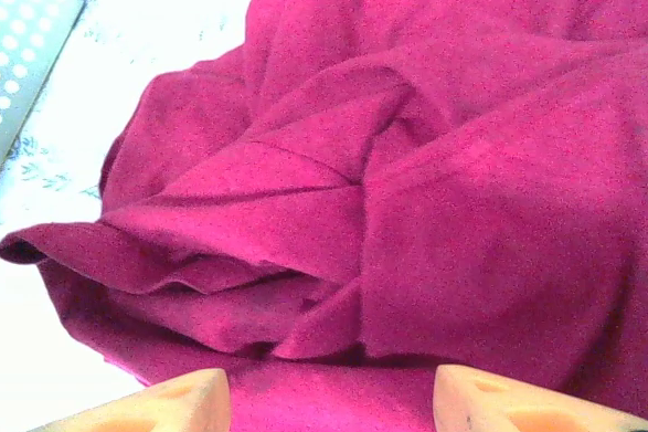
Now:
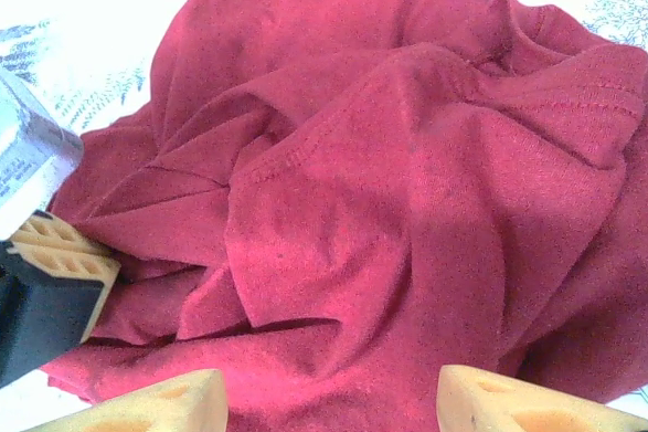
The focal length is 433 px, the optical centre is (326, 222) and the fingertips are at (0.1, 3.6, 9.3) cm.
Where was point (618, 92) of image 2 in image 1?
out of view
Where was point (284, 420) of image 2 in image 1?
out of view
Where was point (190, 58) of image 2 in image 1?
[300, 5]
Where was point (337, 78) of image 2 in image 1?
[503, 66]
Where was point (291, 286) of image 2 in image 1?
[432, 321]
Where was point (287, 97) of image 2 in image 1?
[435, 80]
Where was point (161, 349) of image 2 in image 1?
[259, 368]
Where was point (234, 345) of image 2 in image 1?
[352, 378]
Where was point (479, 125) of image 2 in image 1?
out of view
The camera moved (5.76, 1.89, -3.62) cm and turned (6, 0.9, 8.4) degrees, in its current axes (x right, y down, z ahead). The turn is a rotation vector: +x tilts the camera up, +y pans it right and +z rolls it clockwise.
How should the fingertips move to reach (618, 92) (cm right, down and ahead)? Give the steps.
Same point in image 1: out of view, so can't triangulate
Depth by eye: about 14.9 cm
Right of the camera: about 10.2 cm
Down from the camera: about -4.6 cm
From the fingertips = (right, down, depth) - fingertips = (10.2, -4.6, 14.9) - (0.1, 3.6, 9.3) = (10.1, -8.2, 5.6) cm
Between the fingers? no
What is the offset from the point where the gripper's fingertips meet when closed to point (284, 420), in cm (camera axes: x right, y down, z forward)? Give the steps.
Same point in image 1: out of view, so can't triangulate
Depth by eye: about 18.3 cm
Right of the camera = (x - centre x) * depth / focal length = (284 - 326) * 18.3 / 433 = -1.8 cm
Down from the camera = (y - centre y) * depth / focal length = (420 - 222) * 18.3 / 433 = 8.4 cm
From the fingertips = (right, down, depth) - fingertips = (-1.8, 8.4, 18.3) - (0.1, 3.6, 9.3) = (-1.9, 4.8, 9.0) cm
Between the fingers? no
